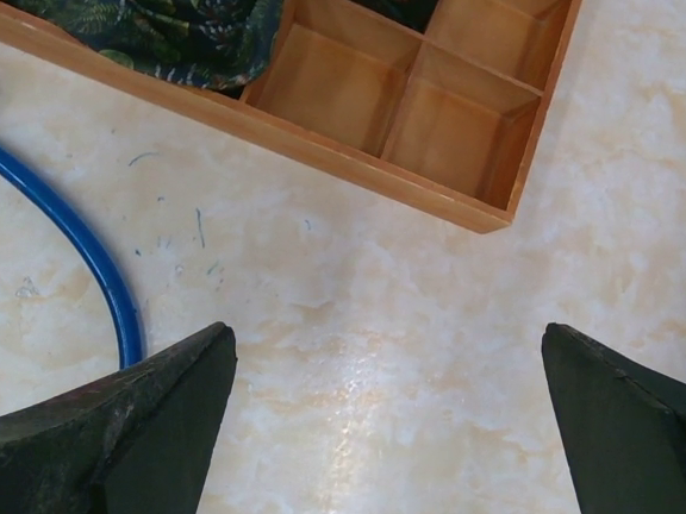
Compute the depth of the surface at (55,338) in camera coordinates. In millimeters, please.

318 mm.

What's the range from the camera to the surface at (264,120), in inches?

11.6 in.

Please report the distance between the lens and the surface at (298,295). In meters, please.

0.336 m.

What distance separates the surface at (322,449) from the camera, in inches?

13.0 in.

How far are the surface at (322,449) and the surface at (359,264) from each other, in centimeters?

12.0 cm.

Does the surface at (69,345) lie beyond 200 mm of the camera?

Yes.

